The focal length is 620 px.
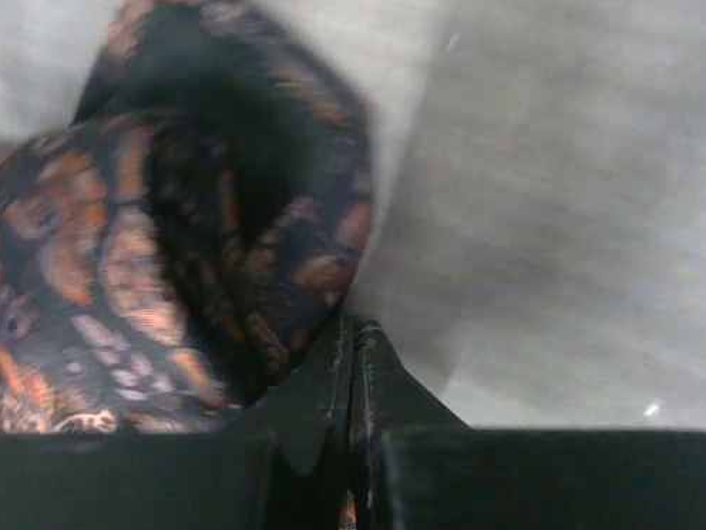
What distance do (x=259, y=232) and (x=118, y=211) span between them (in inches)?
1.32

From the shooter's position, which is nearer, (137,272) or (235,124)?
(137,272)

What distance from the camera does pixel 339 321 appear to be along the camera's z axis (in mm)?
138

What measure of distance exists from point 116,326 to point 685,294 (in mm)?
106

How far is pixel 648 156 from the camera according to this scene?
0.353ft

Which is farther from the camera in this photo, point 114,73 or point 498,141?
point 114,73

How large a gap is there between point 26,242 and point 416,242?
7.7 centimetres

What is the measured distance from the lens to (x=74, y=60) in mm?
144

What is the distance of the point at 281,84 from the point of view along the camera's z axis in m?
0.126

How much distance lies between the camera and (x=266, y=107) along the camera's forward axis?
12.9cm

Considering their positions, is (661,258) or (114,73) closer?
(661,258)

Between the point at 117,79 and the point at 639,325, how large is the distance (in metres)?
0.124

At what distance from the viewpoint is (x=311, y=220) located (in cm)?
13.1

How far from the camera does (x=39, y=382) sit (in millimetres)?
114

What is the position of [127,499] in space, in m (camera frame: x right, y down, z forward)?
(-0.012, 0.012, 0.032)

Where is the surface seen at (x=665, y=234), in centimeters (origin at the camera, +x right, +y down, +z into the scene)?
(5.8, -0.6, 11.3)

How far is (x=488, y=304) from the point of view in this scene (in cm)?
13.4

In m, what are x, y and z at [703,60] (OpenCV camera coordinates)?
(0.057, -0.033, 0.098)

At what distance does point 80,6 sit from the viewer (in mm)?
137

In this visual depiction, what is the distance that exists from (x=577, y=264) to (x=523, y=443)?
9.6 cm

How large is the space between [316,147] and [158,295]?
45 mm
